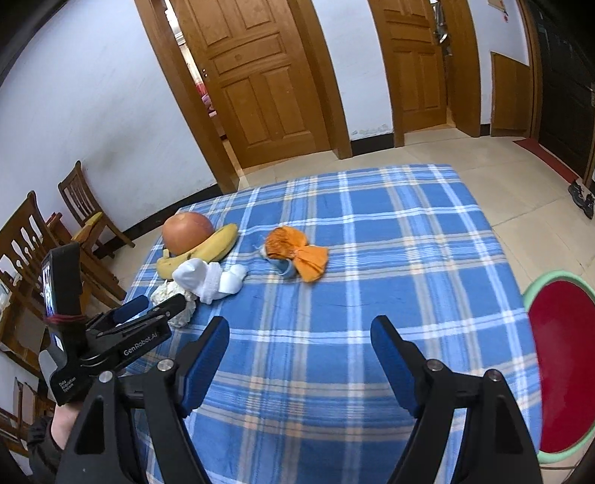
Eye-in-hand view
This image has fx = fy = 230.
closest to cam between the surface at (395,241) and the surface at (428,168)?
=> Between the surface at (428,168) and the surface at (395,241), the nearer to the camera turns out to be the surface at (395,241).
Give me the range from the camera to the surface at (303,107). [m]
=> The distance from the camera to the surface at (303,107) is 1.498 metres.
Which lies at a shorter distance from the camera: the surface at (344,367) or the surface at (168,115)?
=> Of the surface at (344,367) and the surface at (168,115), the camera is closer to the surface at (344,367).
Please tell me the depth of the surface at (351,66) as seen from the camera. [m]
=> The surface at (351,66) appears at a camera distance of 1.119 metres.
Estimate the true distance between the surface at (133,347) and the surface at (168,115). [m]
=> The surface at (168,115) lies at a distance from the surface at (133,347) of about 1.545 metres.
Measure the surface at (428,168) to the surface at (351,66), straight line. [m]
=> The straight-line distance between the surface at (428,168) and the surface at (351,66) is 1.288 metres.
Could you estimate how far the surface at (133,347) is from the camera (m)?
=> The depth at the surface at (133,347) is 0.125 metres.
